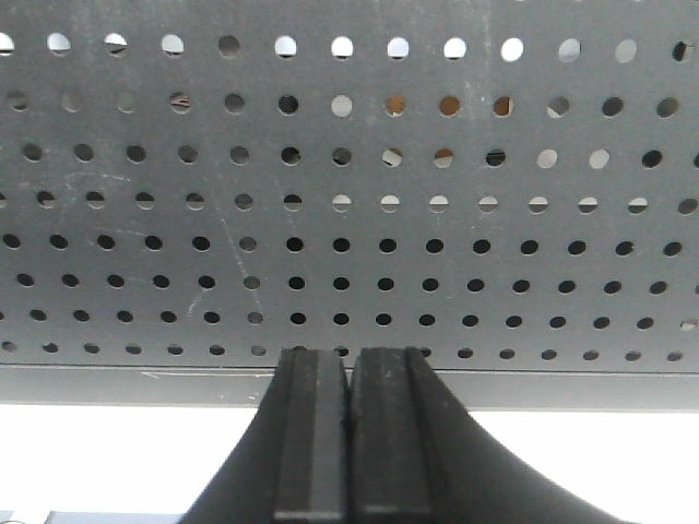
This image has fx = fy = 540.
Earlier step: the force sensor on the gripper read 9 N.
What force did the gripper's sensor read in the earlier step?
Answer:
9 N
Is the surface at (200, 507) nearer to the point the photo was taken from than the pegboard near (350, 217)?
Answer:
yes
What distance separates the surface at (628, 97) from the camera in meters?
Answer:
0.161 m
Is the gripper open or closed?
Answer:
It looks closed.
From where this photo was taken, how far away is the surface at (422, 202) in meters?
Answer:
0.179 m
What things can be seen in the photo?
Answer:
A grey panel with rows of holes, a black two-fingered gripper and a white area are in view.
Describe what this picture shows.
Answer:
A dark gripper points toward a grey panel full of round holes, with a plain white area below the panel.
